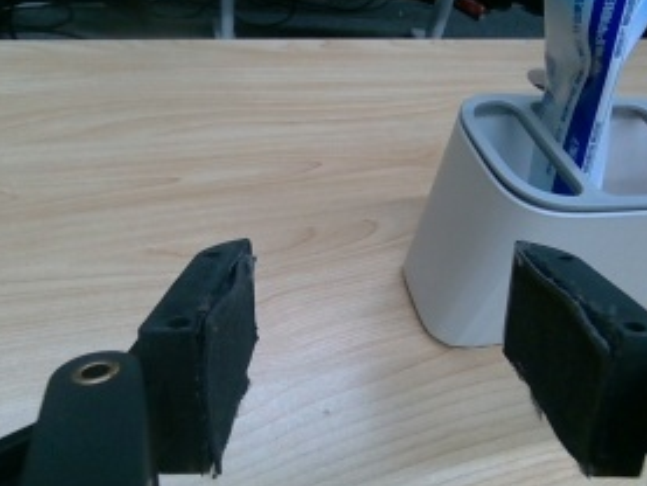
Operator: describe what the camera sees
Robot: Two black gripper fingers are over a light wood-grain table, with a pale grey holder on the right that has a blue and white tube standing in it.
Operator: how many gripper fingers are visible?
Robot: two fingers
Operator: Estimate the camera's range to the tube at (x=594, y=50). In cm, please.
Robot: 19.2
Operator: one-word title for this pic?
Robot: Tabletop
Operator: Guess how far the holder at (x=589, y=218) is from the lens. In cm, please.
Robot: 19.4
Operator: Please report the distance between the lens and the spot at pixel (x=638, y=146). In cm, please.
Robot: 26.4
